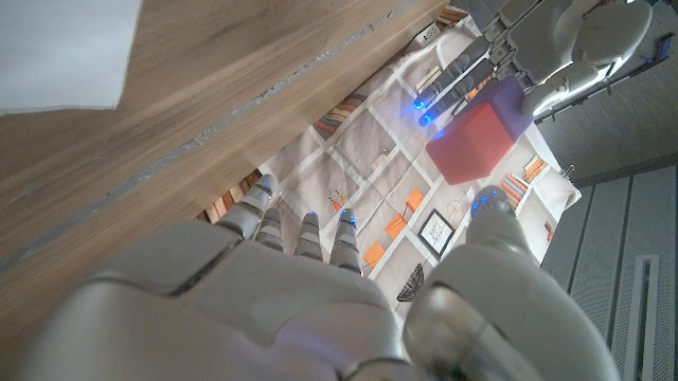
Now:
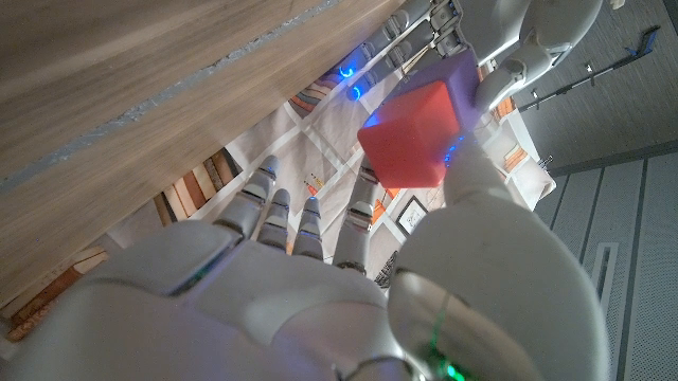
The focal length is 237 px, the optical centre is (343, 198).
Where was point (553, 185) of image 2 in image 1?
[578, 195]
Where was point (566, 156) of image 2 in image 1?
[589, 165]
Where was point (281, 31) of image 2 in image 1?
[314, 64]
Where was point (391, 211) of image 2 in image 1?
[413, 224]
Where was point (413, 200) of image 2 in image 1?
[434, 213]
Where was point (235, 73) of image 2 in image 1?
[276, 102]
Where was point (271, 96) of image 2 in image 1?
[299, 122]
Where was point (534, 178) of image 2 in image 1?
[557, 188]
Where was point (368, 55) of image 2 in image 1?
moved
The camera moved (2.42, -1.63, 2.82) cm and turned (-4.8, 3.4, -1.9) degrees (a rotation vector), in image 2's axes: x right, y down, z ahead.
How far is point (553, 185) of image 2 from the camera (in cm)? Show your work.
Match in image 1: (578, 195)
Lens distortion: small
With the camera's turn undone = (578, 195) rotated by (4.8, -3.4, 1.9) degrees = (553, 183)
Shift in y = 183 - 185 = -2 px, too small to triangulate
Depth ≈ 93.7 cm
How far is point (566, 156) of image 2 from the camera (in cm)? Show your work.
Match in image 1: (589, 165)
Lens distortion: small
With the camera's turn undone = (589, 165) rotated by (4.8, -3.4, 1.9) degrees = (566, 155)
Shift in y = 155 - 156 = -1 px, too small to triangulate
Depth ≈ 174.5 cm
